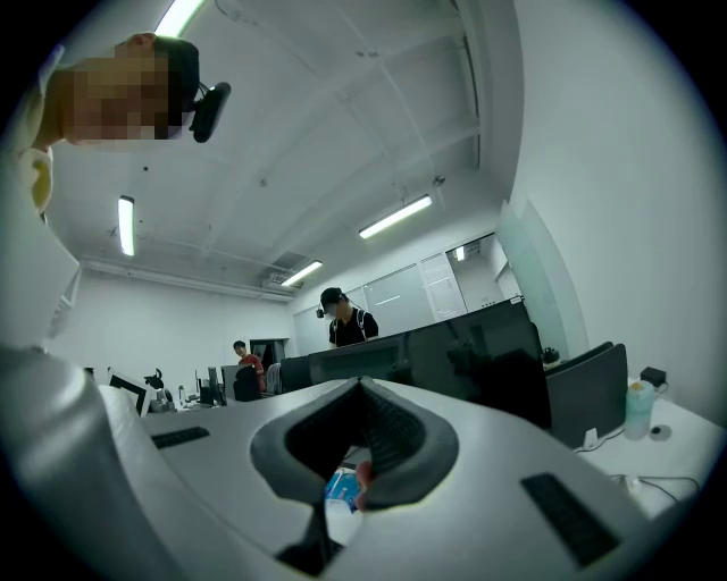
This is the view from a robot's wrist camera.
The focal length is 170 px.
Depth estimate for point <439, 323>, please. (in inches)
Point <439, 323> sits about 14.1 inches away.
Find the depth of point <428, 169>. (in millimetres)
2416 millimetres from the camera.
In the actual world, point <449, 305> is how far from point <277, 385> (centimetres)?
Around 274.2 centimetres.
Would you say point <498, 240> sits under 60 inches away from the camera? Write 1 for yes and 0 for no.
0
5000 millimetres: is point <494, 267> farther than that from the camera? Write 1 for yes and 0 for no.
0
